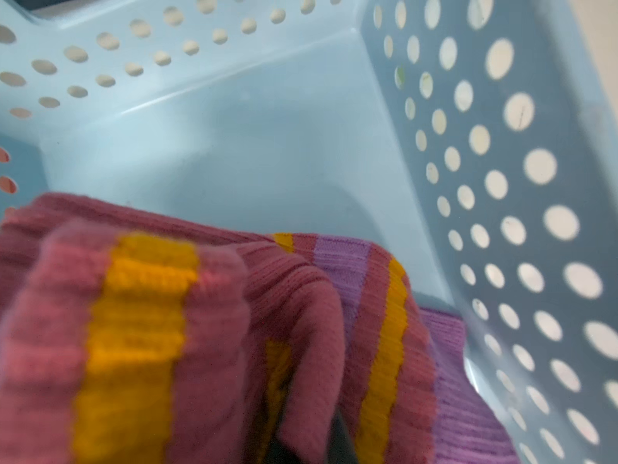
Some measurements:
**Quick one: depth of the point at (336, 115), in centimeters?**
Approximately 14.7 centimeters.

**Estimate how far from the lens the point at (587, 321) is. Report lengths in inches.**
Approximately 3.0 inches.

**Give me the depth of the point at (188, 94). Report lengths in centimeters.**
Approximately 14.8 centimeters.

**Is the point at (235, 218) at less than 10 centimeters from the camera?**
No.

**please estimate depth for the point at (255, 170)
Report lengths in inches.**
Approximately 5.7 inches.

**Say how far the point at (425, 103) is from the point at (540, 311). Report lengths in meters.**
Approximately 0.088 meters.

